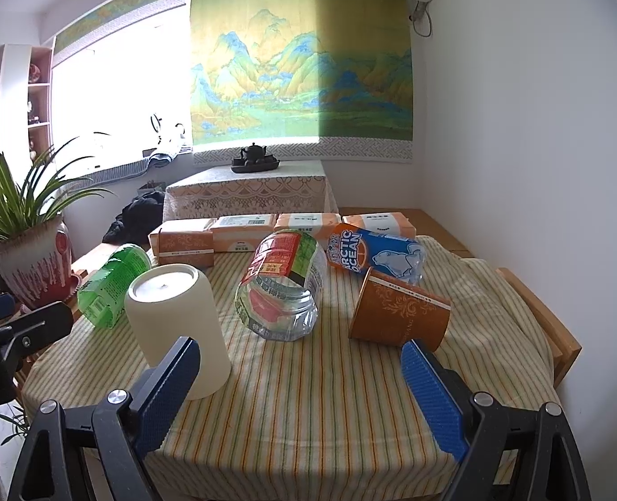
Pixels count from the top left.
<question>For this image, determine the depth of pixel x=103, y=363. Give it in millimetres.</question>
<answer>Close to 217 mm.</answer>
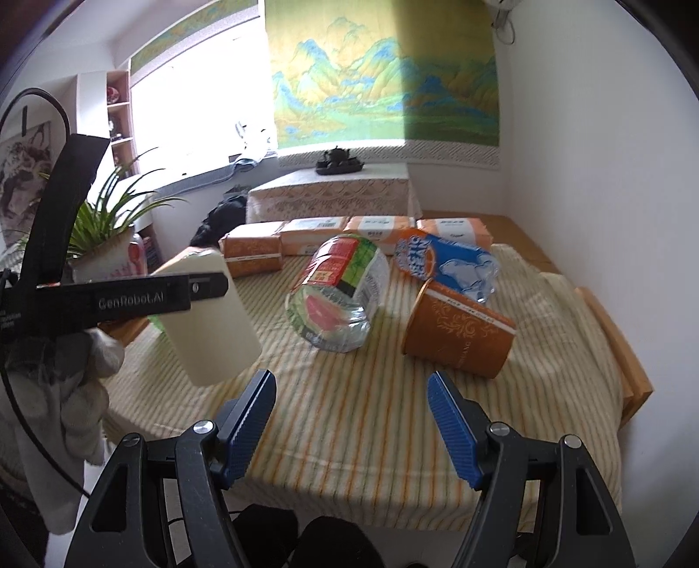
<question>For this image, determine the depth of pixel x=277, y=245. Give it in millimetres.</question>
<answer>Close to 389 mm.</answer>
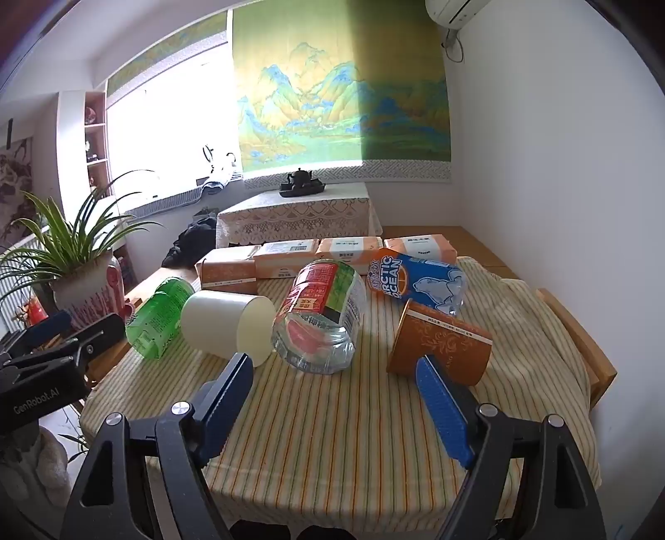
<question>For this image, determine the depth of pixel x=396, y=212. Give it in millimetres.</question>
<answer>Close to 1738 mm.</answer>
